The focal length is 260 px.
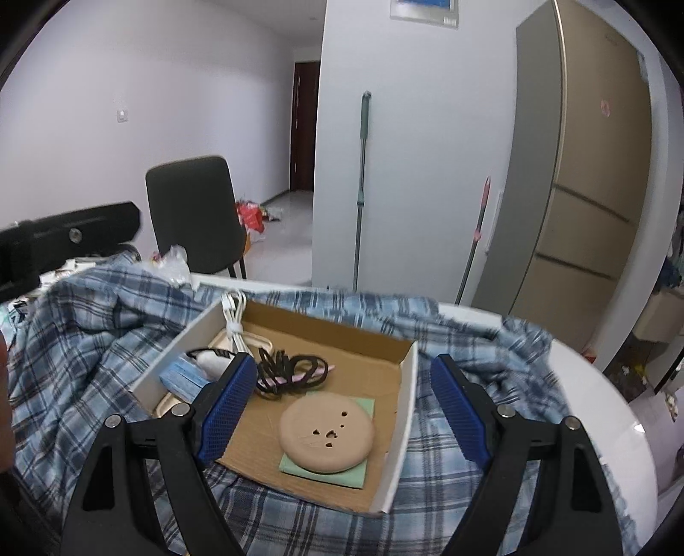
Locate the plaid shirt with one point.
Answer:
(86,364)

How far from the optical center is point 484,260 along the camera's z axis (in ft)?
4.166

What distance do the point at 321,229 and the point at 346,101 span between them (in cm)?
69.1

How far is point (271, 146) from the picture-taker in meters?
3.106

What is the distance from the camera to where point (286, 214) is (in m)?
3.095

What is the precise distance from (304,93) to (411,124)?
10.264 feet

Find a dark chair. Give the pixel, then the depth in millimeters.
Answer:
(193, 214), 892 millimeters

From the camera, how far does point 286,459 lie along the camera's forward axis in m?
0.184

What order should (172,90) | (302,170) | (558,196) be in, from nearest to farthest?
(558,196)
(172,90)
(302,170)

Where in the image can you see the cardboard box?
(398, 411)

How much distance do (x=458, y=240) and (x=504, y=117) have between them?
2.276ft

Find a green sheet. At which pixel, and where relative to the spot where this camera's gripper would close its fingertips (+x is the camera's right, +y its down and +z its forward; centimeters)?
(360, 470), offset (1.5, 11.5, 4.7)

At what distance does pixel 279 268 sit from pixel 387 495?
197.0 cm

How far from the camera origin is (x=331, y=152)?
3.830 feet

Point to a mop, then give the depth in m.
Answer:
(361, 188), 1.205 m

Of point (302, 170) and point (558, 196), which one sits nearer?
point (558, 196)

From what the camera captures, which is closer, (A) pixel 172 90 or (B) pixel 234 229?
(B) pixel 234 229

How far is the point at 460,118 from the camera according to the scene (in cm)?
94.0

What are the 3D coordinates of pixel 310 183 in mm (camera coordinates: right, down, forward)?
(-473, -1597, 3884)

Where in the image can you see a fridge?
(590, 193)

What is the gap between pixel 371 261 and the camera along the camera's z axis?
1.412m

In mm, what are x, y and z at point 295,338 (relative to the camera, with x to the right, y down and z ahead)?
(-55, 65, 313)

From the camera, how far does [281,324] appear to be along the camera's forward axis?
0.312 meters
